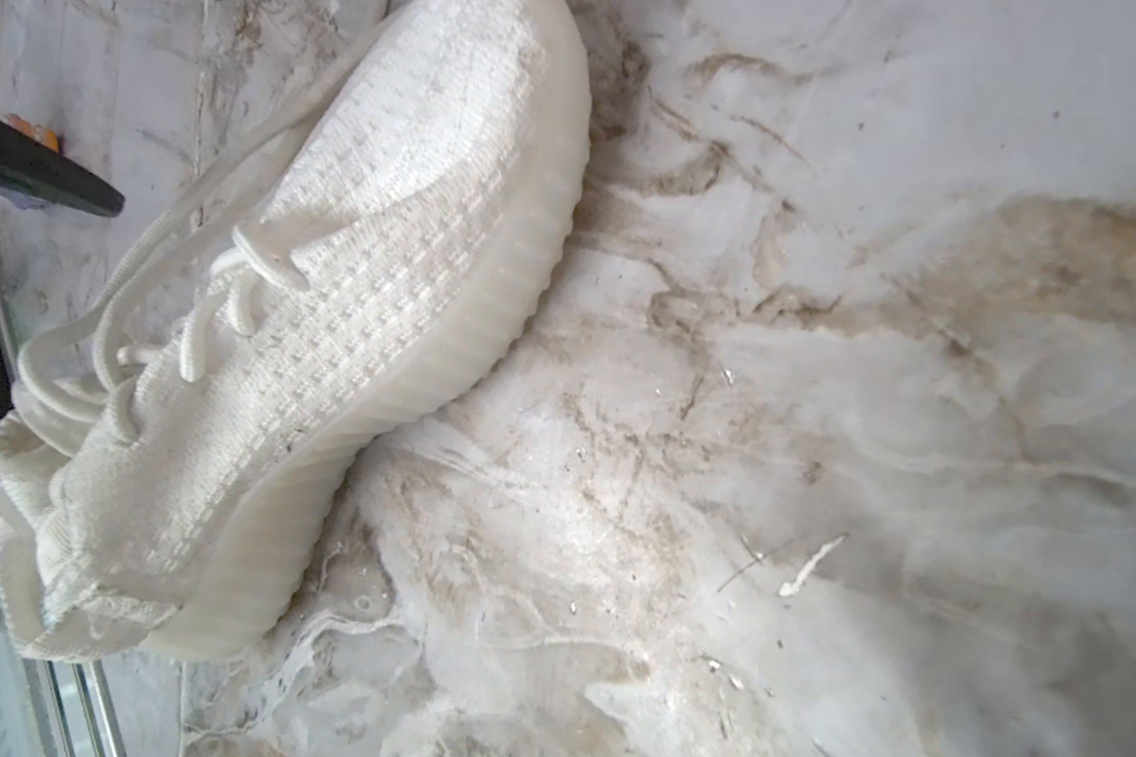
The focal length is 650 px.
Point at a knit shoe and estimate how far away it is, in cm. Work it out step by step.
Position in the image: (169, 464)
Opposite edges: (16, 640), (564, 2)
Size in the image = √((564 − 16)² + (640 − 2)²) = 841 px
Actual size ≈ 22.1 cm
Depth = focal length × actual size ÷ size in the image = 650 × 22.1 ÷ 841 = 17.1 cm
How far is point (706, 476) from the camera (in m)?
0.154
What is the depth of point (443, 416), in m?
0.198
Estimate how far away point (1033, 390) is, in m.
0.121
